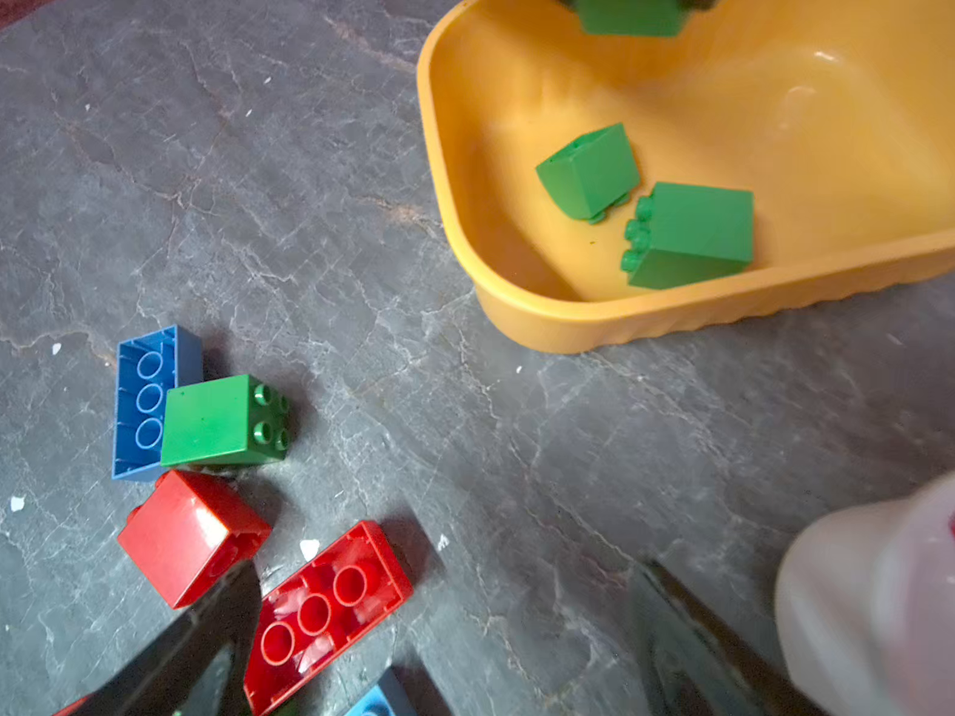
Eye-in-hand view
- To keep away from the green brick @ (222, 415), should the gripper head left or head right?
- right
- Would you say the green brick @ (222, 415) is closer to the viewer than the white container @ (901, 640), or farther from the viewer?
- farther
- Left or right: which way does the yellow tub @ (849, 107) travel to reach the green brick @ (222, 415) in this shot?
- left
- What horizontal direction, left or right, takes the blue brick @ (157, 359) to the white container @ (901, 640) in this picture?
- right
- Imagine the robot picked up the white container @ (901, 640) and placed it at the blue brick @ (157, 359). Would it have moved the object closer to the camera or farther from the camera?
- farther
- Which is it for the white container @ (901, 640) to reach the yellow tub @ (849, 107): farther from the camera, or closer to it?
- farther
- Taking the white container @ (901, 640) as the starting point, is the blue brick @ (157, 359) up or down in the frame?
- up
